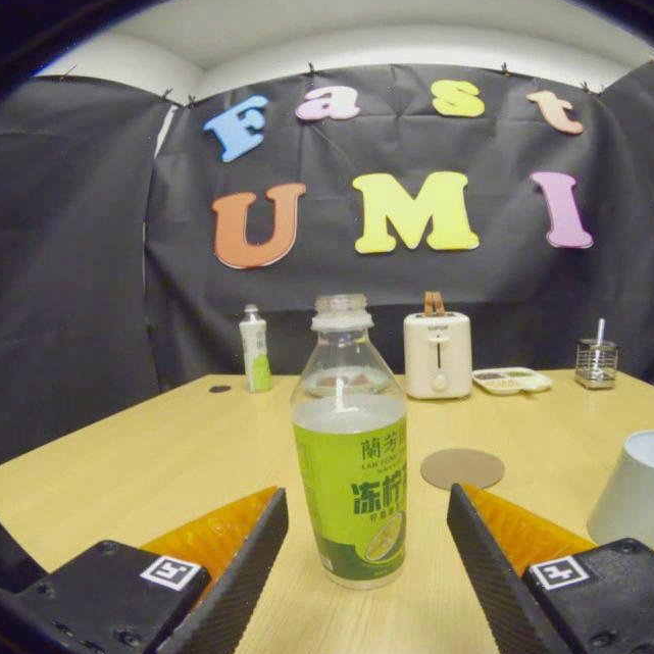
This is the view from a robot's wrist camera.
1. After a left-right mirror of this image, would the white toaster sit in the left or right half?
Left.
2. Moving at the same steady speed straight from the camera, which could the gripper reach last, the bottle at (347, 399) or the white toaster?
The white toaster.
